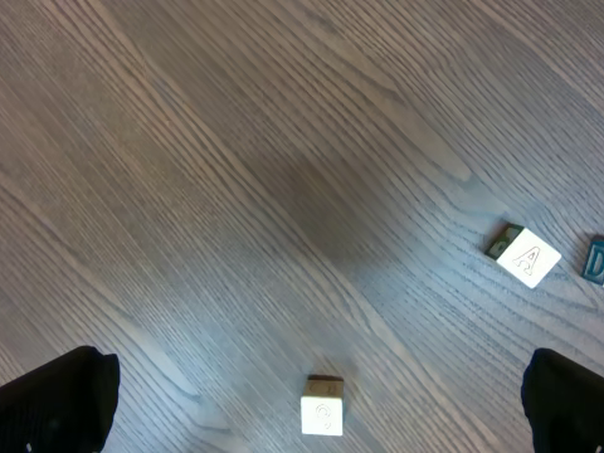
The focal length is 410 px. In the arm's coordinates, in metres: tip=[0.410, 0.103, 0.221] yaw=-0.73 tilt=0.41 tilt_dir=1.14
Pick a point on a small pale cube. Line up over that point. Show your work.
Small pale cube: pixel (321, 400)
Where the gripper would land: (340, 252)
Gap right in the image ≈ -0.011 m
Gap up in the image ≈ -0.108 m
Image right, in the arm's axes = (cos(yaw), sin(yaw)) = (cos(-0.73), sin(-0.73)) = (0.745, -0.667)
Image up, in the arm's axes = (-sin(yaw), cos(yaw)) = (0.667, 0.745)
Move = gap right × image right + gap up × image up = -0.011 × (0.745, -0.667) + (-0.108) × (0.667, 0.745) = (-0.080, -0.073) m
Goal = tip + move = (0.410, 0.103) + (-0.080, -0.073) = (0.330, 0.030) m
Distance to move = √((-0.080)² + (-0.073)²) = 0.108 m
Already lined up (within 0.02 m)? 0.108 ≥ 0.02, so no
